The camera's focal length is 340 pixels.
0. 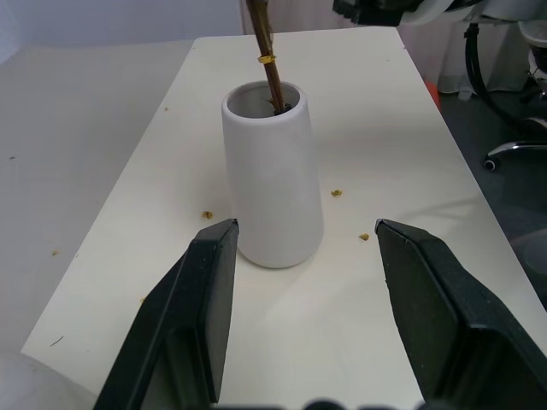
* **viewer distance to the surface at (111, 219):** 318 mm
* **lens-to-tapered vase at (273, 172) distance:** 202 mm
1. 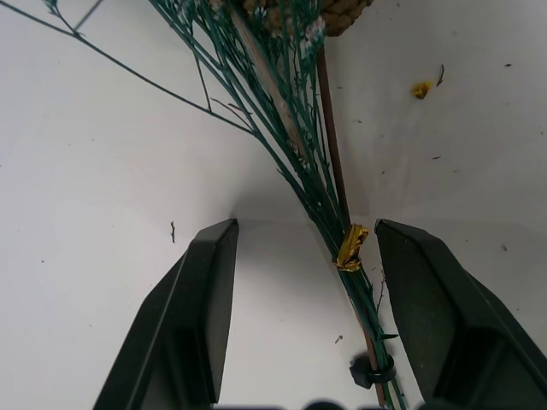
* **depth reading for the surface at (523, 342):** 63 mm
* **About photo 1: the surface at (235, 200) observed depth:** 104 mm
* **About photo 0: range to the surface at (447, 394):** 67 mm
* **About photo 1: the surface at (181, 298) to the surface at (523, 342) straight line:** 66 mm
